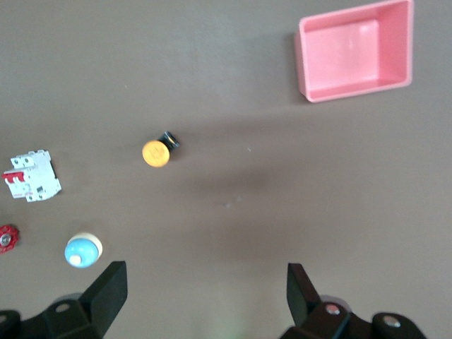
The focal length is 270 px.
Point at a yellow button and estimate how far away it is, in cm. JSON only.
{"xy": [156, 153], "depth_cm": 40.2}
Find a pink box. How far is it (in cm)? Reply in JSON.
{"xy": [354, 51], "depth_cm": 43.2}
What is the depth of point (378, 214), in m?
0.519
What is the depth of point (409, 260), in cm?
55.0
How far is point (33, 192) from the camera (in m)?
0.436
